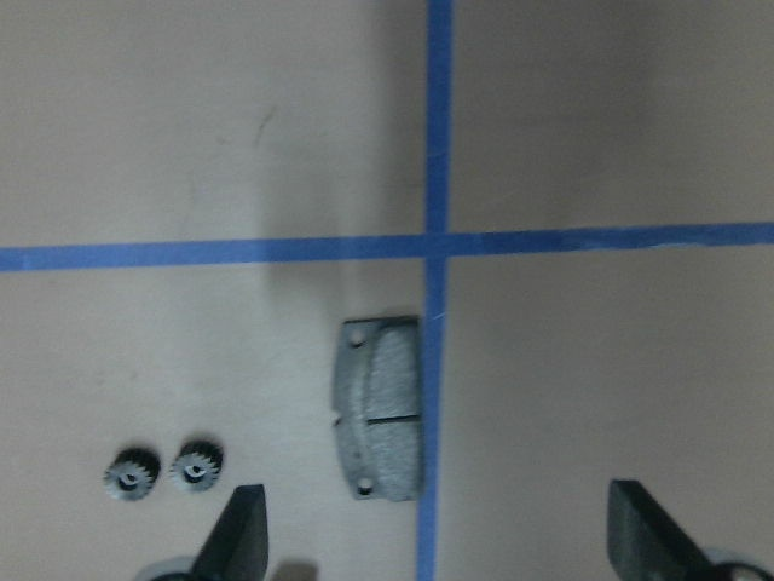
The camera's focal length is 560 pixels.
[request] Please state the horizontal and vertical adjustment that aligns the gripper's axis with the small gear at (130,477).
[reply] 13.3 cm left, 3.9 cm down
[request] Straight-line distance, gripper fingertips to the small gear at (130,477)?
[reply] around 16.8 cm
